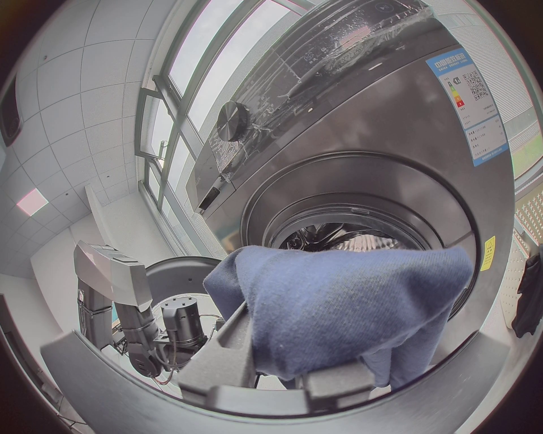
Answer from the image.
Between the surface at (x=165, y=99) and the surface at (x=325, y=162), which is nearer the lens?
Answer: the surface at (x=325, y=162)
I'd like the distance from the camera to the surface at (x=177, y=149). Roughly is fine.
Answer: 67 inches
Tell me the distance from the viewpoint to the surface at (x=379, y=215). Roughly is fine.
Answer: 6 inches
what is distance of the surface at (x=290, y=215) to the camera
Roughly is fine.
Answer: 9 inches
